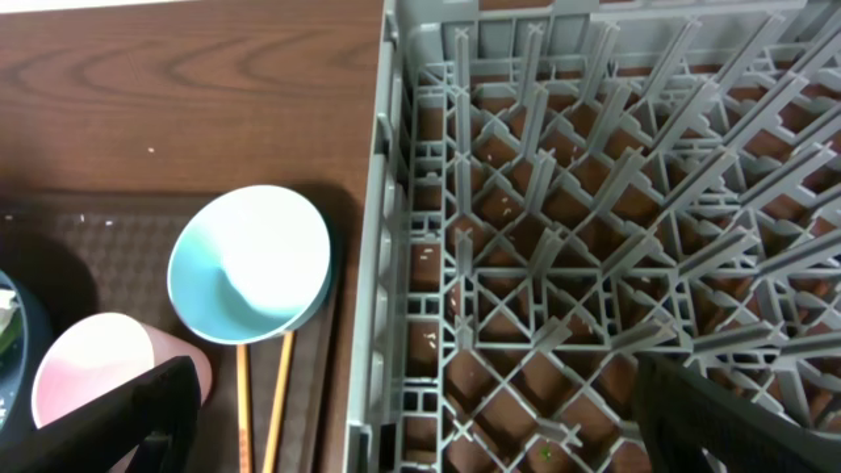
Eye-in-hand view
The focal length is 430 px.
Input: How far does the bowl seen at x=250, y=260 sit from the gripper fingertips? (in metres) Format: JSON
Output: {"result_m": 0.288}
